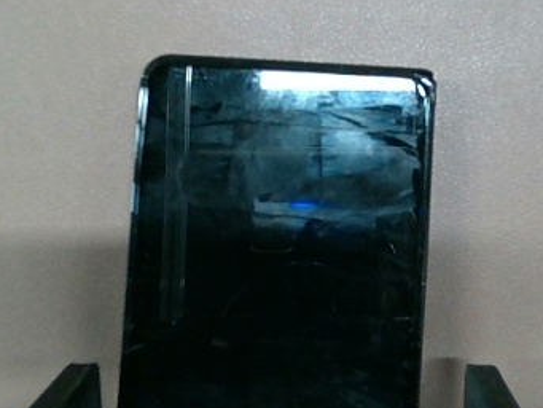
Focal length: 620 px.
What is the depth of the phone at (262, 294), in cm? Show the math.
Physical size: about 6.7 cm
Edges: (128, 287), (423, 304)
Size in the image = sqrt((423 - 128)^2 + (304 - 287)^2) = 295 px
Depth = focal length * physical size / size in the image = 620 * 6.7 / 295 = 14.1 cm
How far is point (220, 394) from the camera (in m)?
0.138
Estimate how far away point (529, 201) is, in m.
0.155
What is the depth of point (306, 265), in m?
0.139
